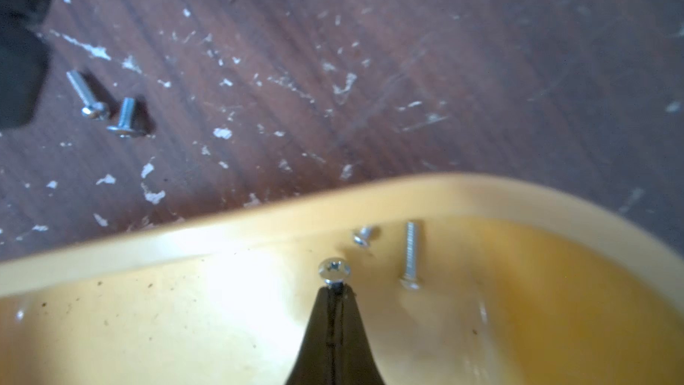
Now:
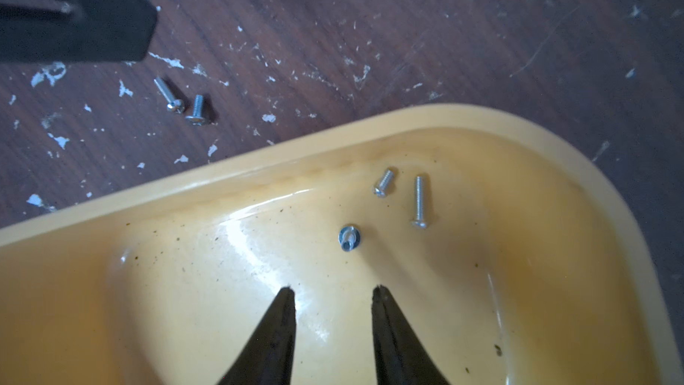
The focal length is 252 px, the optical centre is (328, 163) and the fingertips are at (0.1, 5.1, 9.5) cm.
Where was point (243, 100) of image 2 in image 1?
[189, 108]
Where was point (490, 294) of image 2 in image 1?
[485, 363]
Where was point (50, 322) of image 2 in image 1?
out of view
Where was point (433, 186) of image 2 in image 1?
[429, 233]
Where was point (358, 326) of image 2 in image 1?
out of view
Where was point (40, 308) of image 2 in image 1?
out of view
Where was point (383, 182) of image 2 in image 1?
[366, 229]
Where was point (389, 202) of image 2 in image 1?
[373, 250]
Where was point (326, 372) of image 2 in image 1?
out of view
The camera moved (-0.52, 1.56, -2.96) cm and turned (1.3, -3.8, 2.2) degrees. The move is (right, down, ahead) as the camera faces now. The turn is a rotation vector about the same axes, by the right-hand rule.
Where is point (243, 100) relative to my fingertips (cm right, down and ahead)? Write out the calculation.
In image 1: (189, 108)
Lens distortion: small
Corrected for the turn = (189, 108) rotated by (-1.3, 3.8, -2.2) degrees = (209, 121)
Shift in x = 209 - 243 = -34 px
Pixels from centre = 209 - 328 = -119 px
Depth = (focal length · move right - pixels from centre · move ahead) / shift = (252 · (-0.52) - (-119) · (-2.96)) / (-34) = (-131.04 - 352.24) / (-34) = -483.28 / (-34) = 14.2 cm
Right of the camera ≈ -4.8 cm
Down from the camera ≈ -3.3 cm
Offset = (right, down, depth) - fingertips = (-4.8, -3.3, 14.2) - (0.1, 5.1, 9.5) = (-4.9, -8.4, 4.7) cm
Is that point where the fingertips would close? no
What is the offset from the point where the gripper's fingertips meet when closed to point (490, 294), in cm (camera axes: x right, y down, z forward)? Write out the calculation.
In image 1: (485, 363)
Lens distortion: small
Corrected for the turn = (485, 363) rotated by (-1.3, 3.8, -2.2) degrees = (521, 375)
Shift in y = 375 - 294 = 81 px
Pixels from centre = 375 - 163 = 212 px
Depth = (focal length · move down - pixels from centre · move ahead) / shift = (252 · 1.56 - 212 · (-2.96)) / 81 = (393.12 - (-627.52)) / 81 = 1020.64 / 81 = 12.6 cm
Right of the camera ≈ 8.1 cm
Down from the camera ≈ 6.2 cm
Offset = (right, down, depth) - fingertips = (8.1, 6.2, 12.6) - (0.1, 5.1, 9.5) = (8.0, 1.1, 3.1) cm
Is that point where the fingertips would close? no
